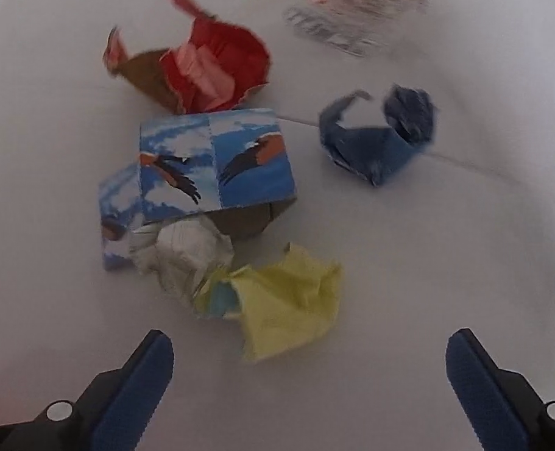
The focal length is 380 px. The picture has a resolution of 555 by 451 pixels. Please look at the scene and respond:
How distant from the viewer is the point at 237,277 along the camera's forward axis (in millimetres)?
137

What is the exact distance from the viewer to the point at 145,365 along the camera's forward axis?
0.316 feet

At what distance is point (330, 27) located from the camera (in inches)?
8.69

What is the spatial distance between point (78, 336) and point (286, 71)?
0.188 meters

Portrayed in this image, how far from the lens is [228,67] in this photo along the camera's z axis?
0.635 feet

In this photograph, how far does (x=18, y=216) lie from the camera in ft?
0.671

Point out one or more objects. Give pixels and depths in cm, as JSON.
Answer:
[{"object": "blue bird-print carton", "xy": [212, 164], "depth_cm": 15.4}, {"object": "white paper wad", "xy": [182, 255], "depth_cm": 13.9}, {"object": "yellow paper wad", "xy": [287, 308], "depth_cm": 13.9}, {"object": "red crumpled wrapper", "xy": [205, 67], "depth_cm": 18.8}, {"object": "dark blue paper wad", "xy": [376, 136], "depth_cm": 15.2}]

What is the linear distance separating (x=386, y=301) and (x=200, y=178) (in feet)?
0.307

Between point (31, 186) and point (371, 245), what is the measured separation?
215 millimetres

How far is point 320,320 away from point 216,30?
160 millimetres

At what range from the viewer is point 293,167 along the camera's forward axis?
0.186 metres

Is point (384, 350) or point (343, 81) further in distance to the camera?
point (343, 81)

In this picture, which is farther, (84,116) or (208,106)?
(84,116)

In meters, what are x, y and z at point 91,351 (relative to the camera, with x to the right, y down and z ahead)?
(-0.094, 0.061, 0.164)

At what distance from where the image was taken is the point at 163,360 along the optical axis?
0.108 metres

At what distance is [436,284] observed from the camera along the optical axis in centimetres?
15.4

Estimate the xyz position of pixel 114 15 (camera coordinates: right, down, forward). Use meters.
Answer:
(-0.149, -0.186, 0.275)

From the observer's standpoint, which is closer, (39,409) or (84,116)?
(39,409)
